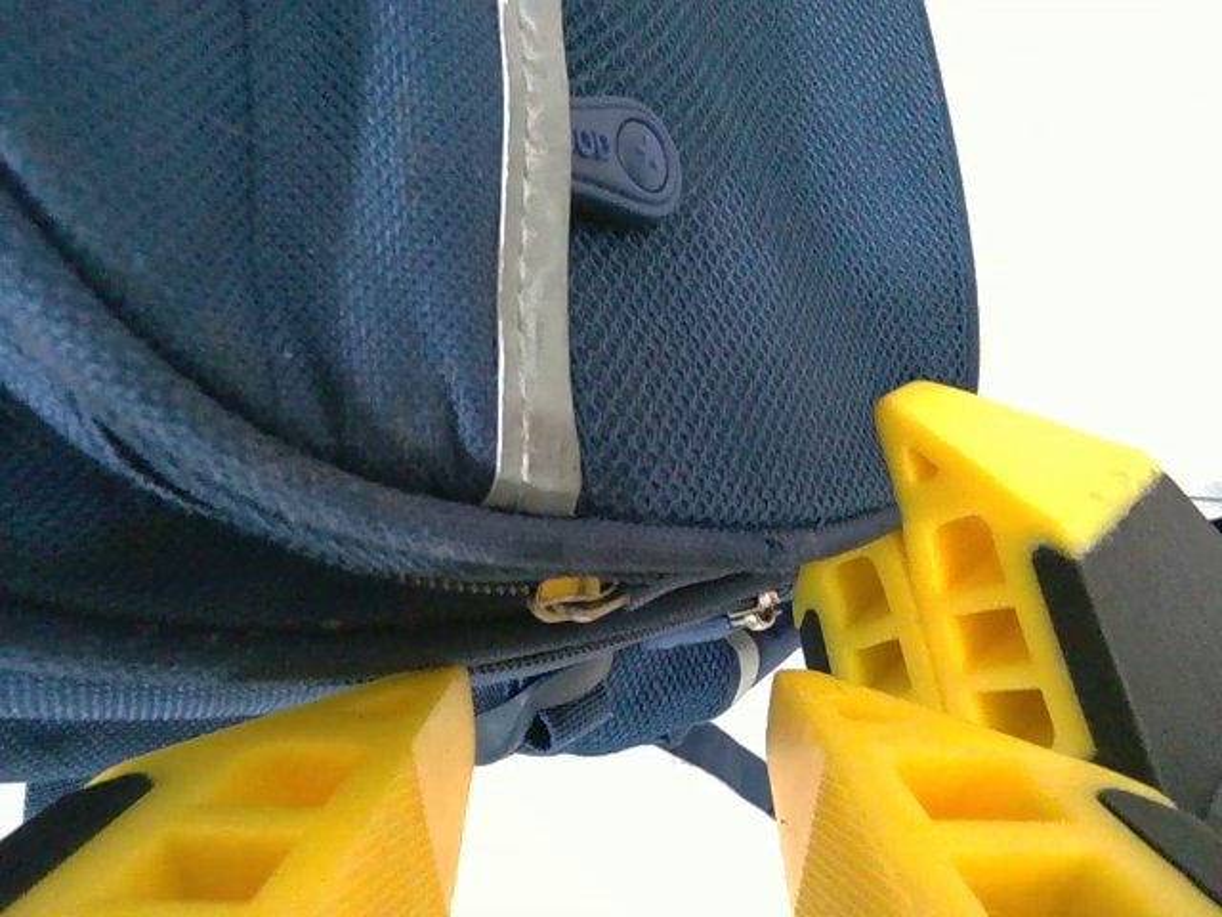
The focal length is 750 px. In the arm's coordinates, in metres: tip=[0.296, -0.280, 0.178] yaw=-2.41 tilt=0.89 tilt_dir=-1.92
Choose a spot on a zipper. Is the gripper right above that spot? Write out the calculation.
Zipper: at (573, 598)
Going straight down, the gripper lands at: (575, 671)
Offset right in the picture ~ -0.005 m
Offset up in the picture ~ 0.012 m
Picture right, in the arm's axes = (cos(yaw), sin(yaw)) = (cos(-2.41), sin(-2.41)) = (-0.744, -0.668)
Picture up, in the arm's axes = (-sin(yaw), cos(yaw)) = (0.668, -0.744)
Move = offset right * picture right + offset up * picture up = -0.005 * (-0.744, -0.668) + 0.012 * (0.668, -0.744) = (0.012, -0.006) m
Goal = tip + move = (0.296, -0.280) + (0.012, -0.006) = (0.308, -0.286) m
Length of the move = sqrt(0.012**2 + (-0.006)**2) = 0.013 m
Lined up (within 0.02 m)? 0.013 < 0.02, so yes
